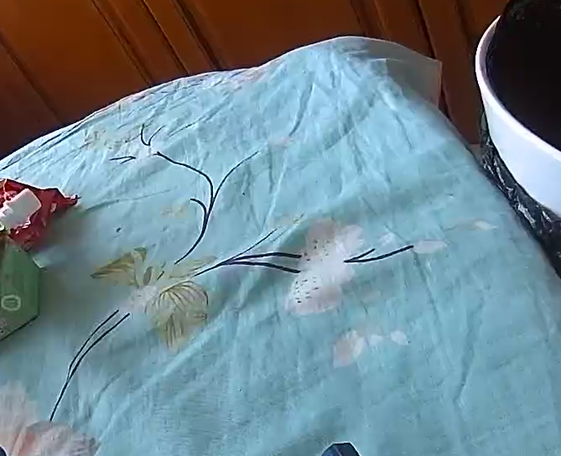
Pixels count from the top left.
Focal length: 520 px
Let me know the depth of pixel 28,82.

About 1066 millimetres from the camera.

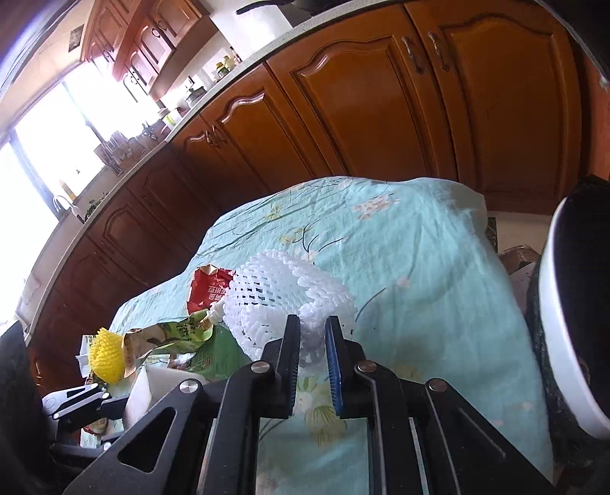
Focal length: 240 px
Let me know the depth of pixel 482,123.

About 418 millimetres from the camera.

